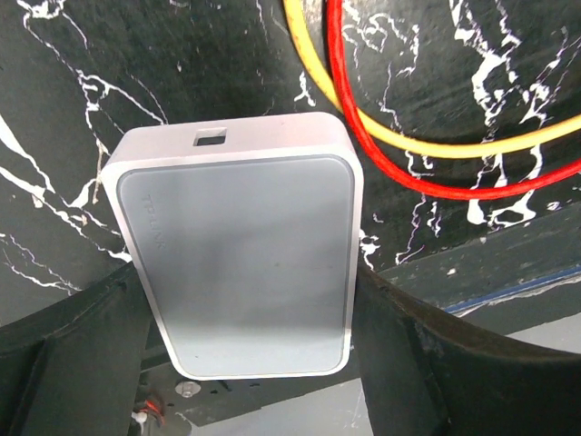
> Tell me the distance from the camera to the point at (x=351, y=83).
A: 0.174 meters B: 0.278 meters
A
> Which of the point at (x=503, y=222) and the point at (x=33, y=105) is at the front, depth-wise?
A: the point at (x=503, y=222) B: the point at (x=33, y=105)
B
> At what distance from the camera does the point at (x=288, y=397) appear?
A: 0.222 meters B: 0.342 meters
B
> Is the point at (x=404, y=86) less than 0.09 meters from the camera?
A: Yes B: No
B
